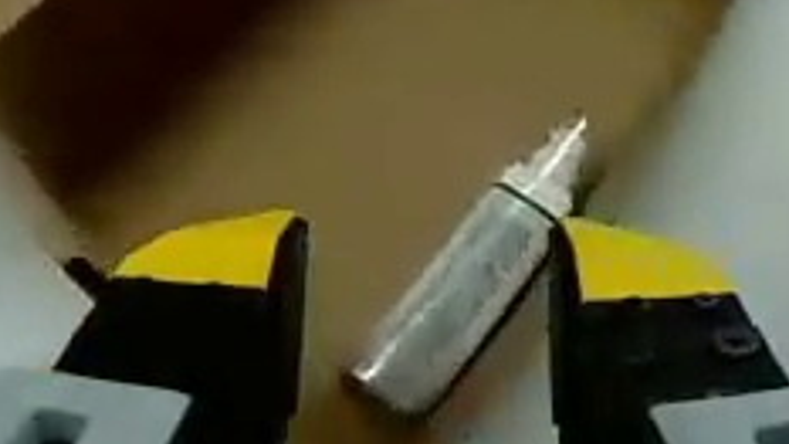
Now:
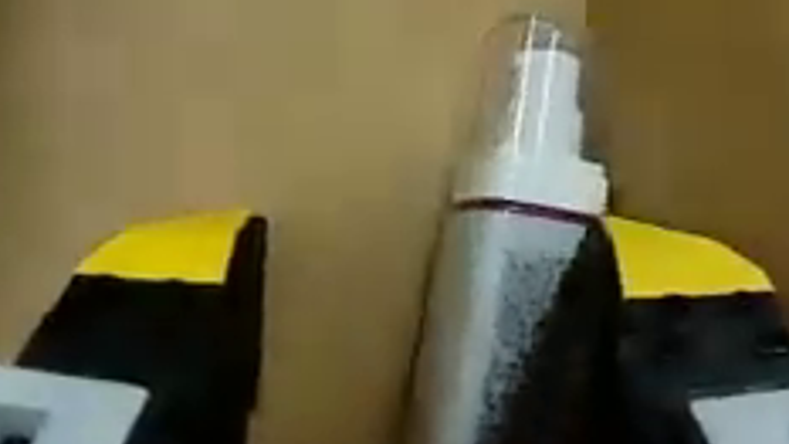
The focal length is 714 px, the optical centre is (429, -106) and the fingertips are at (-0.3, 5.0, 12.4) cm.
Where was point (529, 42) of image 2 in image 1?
[564, 125]
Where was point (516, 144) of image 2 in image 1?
[524, 170]
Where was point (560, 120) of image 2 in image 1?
[561, 167]
